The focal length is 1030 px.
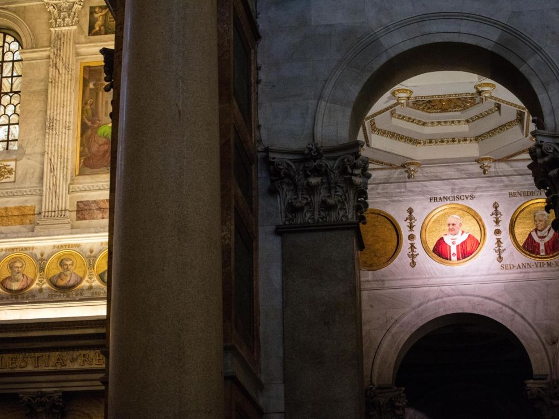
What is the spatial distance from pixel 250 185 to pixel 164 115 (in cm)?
449

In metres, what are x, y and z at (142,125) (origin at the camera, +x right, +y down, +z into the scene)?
(-0.98, -0.60, 7.37)

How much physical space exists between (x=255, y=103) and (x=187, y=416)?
20.6 ft

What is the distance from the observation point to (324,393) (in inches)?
441

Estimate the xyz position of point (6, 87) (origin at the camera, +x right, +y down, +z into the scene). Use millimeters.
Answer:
(-5541, -2478, 20914)

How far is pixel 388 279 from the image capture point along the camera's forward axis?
20.4 metres

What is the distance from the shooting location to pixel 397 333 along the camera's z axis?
785 inches

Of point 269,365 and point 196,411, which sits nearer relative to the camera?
point 196,411

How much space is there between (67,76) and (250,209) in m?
10.0

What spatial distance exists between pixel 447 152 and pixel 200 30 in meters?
14.0

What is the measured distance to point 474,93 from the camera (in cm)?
2073

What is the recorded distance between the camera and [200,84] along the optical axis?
25.0 feet

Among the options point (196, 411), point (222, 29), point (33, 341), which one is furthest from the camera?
point (33, 341)

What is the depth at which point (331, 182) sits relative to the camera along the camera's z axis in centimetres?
1193

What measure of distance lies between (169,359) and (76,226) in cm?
1329

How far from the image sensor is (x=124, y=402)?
22.1ft

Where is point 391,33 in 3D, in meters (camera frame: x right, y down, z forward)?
(1.37, -2.16, 12.64)

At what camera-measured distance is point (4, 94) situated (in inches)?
821

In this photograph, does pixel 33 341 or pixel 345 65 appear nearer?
pixel 345 65

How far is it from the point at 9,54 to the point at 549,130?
12875 millimetres

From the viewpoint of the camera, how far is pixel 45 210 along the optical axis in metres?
19.7

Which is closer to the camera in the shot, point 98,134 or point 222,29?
point 222,29

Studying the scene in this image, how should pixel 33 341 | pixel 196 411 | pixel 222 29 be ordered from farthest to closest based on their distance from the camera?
1. pixel 33 341
2. pixel 222 29
3. pixel 196 411
